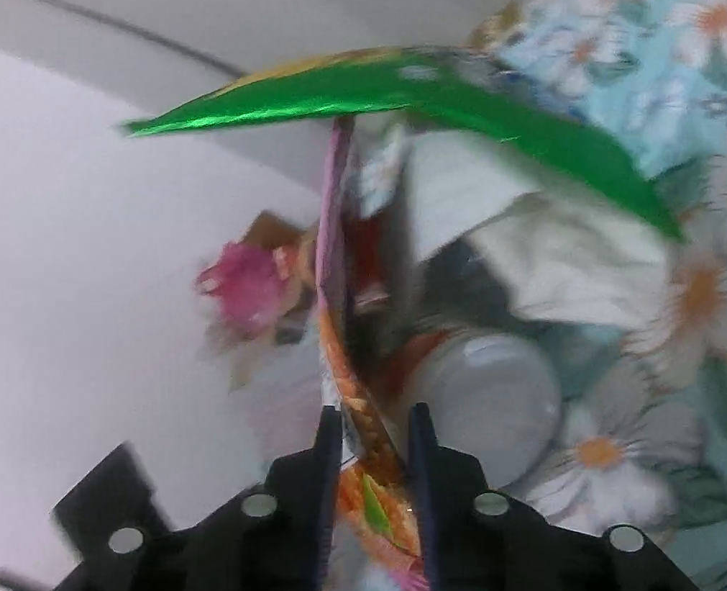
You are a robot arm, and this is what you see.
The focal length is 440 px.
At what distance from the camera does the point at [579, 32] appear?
9.8 inches
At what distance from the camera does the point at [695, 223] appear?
5.6 inches
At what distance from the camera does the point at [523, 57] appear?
11.9 inches
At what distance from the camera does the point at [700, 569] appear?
3.5 inches
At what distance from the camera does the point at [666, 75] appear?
6.9 inches
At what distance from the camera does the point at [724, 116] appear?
5.4 inches
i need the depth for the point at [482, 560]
2.5 inches
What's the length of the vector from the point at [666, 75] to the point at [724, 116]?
2.0 inches
